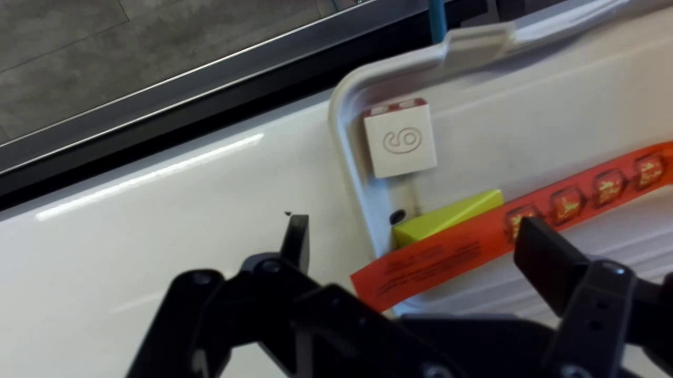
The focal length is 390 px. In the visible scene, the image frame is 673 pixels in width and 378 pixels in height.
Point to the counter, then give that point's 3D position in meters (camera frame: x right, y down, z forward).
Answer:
(200, 221), at (-0.088, 0.019, 0.244)

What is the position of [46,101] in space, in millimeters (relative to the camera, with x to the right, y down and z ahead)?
(-796, -242, 1048)

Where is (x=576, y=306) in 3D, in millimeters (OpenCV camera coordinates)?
(56, 27, 91)

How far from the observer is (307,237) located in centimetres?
14.8

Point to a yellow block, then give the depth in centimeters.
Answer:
(447, 221), 21.1 centimeters

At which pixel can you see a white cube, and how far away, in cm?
(400,142), 19.1 cm

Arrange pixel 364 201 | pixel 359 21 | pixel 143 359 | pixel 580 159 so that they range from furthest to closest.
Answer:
pixel 359 21 → pixel 580 159 → pixel 364 201 → pixel 143 359

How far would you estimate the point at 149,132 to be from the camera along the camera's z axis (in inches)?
10.86

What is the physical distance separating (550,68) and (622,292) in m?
0.152

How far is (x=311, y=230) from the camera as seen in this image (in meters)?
0.249

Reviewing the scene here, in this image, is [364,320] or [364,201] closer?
[364,320]

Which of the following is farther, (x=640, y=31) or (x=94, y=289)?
(x=94, y=289)

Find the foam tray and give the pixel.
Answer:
(526, 115)

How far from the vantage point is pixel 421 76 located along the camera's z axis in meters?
0.190

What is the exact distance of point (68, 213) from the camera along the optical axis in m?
0.237

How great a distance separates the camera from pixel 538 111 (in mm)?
214

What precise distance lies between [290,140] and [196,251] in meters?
0.098

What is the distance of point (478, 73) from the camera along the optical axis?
0.207 m

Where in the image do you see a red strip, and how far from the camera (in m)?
(484, 242), 0.207 m

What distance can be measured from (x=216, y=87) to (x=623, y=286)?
9.70 inches

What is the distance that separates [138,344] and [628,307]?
0.295 m

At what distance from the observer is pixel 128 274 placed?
256 millimetres
